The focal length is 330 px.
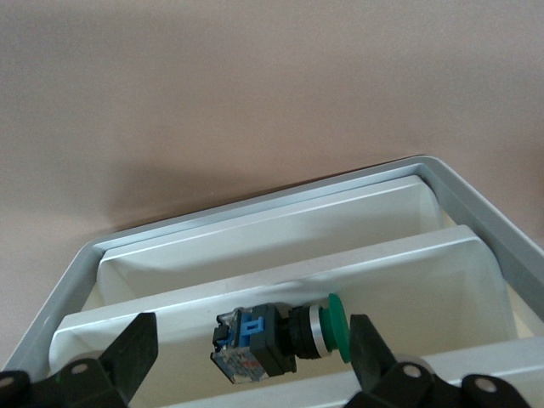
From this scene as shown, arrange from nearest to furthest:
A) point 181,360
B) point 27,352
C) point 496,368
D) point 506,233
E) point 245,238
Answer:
1. point 496,368
2. point 506,233
3. point 27,352
4. point 181,360
5. point 245,238

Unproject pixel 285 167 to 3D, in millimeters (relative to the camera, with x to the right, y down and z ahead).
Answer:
(8, -30, 248)

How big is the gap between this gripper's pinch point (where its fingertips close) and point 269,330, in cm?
2.3

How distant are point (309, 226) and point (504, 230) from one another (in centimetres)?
12.0

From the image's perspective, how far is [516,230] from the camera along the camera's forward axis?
16.6cm

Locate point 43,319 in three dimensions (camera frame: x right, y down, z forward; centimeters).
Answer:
(-14.4, 7.0, 20.4)

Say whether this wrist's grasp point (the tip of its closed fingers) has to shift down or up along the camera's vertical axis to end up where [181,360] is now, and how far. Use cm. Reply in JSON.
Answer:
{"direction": "down", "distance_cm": 4.1}

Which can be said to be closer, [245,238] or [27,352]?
[27,352]

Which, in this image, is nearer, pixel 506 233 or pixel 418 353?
pixel 506 233

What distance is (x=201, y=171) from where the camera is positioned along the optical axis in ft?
0.814

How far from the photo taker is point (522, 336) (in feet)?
0.516

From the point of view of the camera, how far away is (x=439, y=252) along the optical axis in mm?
175

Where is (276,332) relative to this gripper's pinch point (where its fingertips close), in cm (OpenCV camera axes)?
(1.1, 0.9, 2.2)

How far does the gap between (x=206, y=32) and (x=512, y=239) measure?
20.2 centimetres

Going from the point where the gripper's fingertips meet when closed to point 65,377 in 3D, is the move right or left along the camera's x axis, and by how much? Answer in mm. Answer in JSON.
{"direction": "left", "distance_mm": 53}

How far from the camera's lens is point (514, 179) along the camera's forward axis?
257mm

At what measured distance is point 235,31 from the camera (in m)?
0.196

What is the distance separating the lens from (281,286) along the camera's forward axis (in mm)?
184

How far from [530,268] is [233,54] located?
19.5cm

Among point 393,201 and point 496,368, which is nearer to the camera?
point 496,368

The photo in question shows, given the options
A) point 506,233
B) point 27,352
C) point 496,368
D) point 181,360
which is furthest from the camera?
point 181,360

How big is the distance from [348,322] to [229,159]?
13.8 cm

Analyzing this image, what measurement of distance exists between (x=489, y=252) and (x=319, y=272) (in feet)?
0.288

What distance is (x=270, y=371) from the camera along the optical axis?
191 millimetres

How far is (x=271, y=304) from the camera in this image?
0.636 ft

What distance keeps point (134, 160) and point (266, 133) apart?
99 millimetres

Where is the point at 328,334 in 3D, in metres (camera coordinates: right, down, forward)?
(0.029, 0.069, 0.180)
